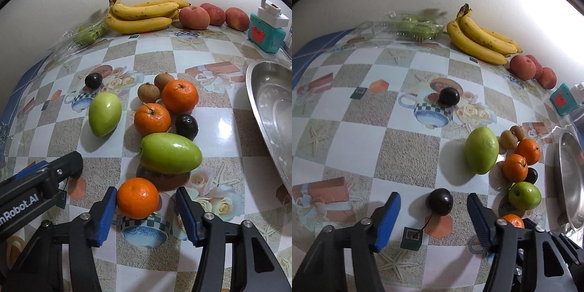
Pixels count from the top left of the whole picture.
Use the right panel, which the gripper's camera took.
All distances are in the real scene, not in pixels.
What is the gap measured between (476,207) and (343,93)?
0.225 m

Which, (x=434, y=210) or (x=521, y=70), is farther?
(x=521, y=70)

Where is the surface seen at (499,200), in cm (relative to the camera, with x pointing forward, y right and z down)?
(15.1, 7.8, 6.7)

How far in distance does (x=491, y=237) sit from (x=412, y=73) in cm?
23.3

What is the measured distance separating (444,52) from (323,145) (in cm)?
28.0

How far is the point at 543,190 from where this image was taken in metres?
0.174

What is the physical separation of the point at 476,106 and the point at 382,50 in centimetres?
21.6

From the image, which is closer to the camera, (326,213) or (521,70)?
(326,213)

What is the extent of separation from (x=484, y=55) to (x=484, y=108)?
16.4 centimetres

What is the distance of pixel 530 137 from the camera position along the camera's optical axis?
0.684 ft

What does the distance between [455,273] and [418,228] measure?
7.4 cm

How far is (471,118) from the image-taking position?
0.624ft

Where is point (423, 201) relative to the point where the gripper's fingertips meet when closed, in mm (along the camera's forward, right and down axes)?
(6, -9, 11)

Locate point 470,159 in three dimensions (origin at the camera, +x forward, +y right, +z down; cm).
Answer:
(14.3, 3.4, 1.4)

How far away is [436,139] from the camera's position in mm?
164

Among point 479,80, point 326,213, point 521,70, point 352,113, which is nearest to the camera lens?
point 326,213

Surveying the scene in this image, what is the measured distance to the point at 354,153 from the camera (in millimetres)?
136

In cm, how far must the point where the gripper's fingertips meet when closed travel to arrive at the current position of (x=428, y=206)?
1.2

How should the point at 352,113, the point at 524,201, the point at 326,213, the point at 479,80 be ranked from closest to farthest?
the point at 326,213, the point at 524,201, the point at 352,113, the point at 479,80

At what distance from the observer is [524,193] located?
128 mm

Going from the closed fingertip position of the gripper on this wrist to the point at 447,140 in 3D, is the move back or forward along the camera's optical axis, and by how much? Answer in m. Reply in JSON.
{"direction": "forward", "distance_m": 0.041}

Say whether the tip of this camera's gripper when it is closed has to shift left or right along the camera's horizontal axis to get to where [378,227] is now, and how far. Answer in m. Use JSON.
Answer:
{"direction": "left", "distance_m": 0.029}

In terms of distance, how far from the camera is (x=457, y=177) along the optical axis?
0.152 metres

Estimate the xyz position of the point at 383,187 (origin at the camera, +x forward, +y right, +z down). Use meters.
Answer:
(0.129, -0.056, 0.041)

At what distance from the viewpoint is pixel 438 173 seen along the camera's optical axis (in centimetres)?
14.9

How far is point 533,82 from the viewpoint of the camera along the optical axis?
0.320 metres
